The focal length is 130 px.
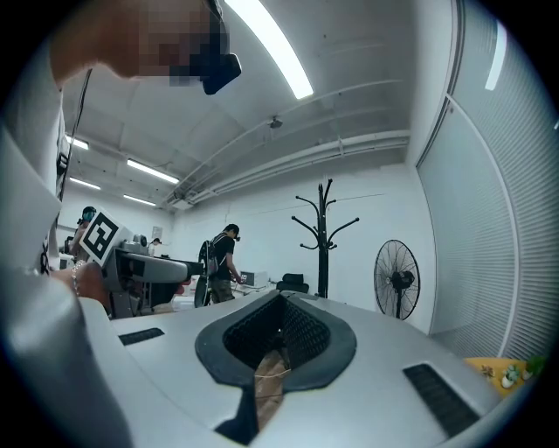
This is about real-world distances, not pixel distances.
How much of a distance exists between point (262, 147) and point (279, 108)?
82.6 cm

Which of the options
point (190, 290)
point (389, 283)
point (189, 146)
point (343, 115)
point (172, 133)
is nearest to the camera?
point (389, 283)

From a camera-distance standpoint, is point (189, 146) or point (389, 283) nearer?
point (389, 283)

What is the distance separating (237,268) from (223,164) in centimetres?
245.7

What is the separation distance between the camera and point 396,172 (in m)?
1.594

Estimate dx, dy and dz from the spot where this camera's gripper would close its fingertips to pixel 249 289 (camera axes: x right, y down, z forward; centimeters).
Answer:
(-49.3, 94.9, 175.3)

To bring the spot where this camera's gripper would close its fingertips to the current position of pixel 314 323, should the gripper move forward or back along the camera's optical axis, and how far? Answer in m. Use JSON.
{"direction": "back", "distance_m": 0.040}

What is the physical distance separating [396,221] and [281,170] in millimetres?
1961

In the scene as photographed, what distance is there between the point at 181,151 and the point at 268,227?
2974 millimetres

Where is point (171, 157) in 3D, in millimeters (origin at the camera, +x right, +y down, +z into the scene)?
(-2955, -1780, 2687)

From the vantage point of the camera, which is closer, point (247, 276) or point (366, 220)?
point (366, 220)

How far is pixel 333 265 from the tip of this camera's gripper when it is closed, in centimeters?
193.0

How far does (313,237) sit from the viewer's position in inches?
80.35

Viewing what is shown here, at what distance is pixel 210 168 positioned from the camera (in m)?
3.164

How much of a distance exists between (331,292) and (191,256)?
13.680 feet

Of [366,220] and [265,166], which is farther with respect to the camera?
[265,166]

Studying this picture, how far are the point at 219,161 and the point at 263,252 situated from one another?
251.8 cm

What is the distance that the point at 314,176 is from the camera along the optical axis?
230.1 cm

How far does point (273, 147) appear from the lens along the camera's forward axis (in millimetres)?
2465

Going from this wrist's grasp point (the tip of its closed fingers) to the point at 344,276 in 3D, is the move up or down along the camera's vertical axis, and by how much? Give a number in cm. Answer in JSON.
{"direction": "down", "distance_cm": 68.6}

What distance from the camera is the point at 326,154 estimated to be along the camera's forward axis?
176.5 cm

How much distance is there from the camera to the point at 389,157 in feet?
5.554

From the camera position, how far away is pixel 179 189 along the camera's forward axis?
3608 millimetres

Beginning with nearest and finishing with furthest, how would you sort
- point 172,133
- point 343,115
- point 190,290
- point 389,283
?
1. point 389,283
2. point 343,115
3. point 172,133
4. point 190,290

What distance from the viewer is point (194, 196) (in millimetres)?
3263

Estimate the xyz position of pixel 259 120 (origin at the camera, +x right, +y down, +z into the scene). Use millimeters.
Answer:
(-427, -1979, 2129)

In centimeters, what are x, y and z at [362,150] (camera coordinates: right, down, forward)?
(114.3, -105.1, 157.1)
